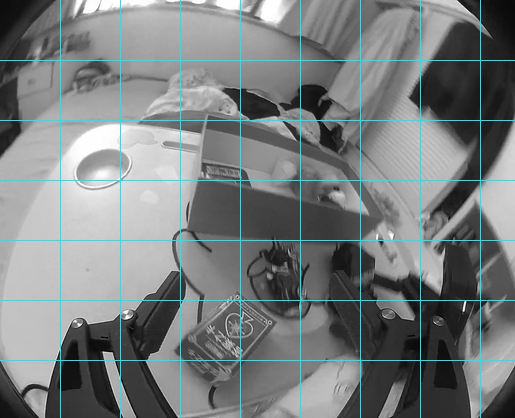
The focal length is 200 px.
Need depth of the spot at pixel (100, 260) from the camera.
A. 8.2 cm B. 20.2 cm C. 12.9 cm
C. 12.9 cm
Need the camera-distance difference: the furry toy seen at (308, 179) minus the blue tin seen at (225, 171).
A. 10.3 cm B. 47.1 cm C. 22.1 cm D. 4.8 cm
D. 4.8 cm
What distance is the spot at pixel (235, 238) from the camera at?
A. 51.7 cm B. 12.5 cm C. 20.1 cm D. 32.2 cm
C. 20.1 cm
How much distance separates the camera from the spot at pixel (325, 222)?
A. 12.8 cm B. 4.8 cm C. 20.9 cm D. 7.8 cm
C. 20.9 cm
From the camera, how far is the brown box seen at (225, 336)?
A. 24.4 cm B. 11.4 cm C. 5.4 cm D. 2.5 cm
B. 11.4 cm
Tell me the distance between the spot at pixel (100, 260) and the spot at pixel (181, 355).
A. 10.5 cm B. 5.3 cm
A. 10.5 cm
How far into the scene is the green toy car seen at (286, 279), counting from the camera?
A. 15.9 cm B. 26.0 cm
A. 15.9 cm
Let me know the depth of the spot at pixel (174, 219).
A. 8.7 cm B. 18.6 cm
B. 18.6 cm
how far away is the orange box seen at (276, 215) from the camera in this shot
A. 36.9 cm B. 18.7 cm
B. 18.7 cm
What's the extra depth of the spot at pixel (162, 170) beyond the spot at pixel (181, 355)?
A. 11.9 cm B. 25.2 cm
A. 11.9 cm
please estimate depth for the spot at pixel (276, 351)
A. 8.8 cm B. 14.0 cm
B. 14.0 cm
